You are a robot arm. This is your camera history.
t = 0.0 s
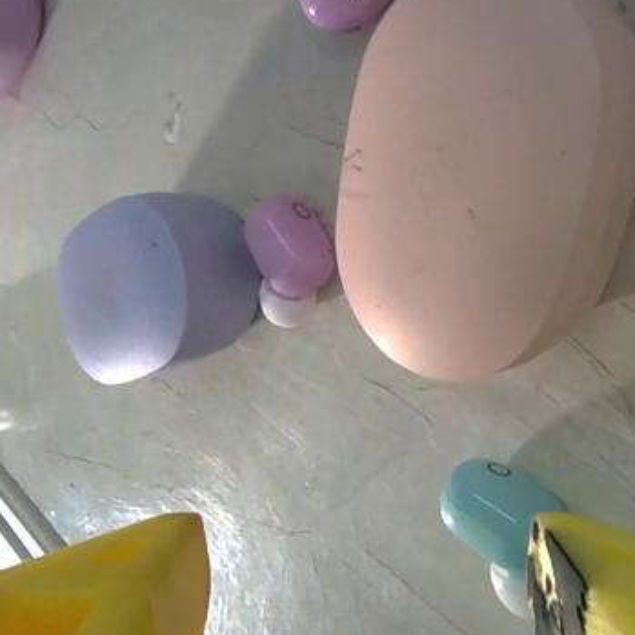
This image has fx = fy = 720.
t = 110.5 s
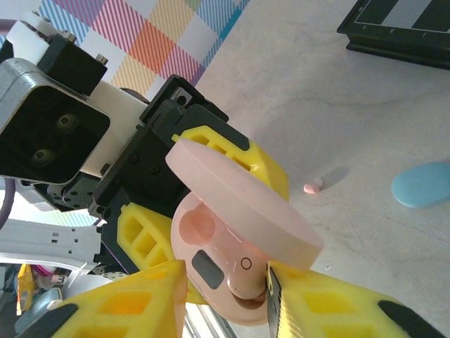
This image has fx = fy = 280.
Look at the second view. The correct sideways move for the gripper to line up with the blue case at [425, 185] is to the right.
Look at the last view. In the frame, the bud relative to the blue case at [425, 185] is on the left.
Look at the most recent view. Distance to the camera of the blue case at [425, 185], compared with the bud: farther.
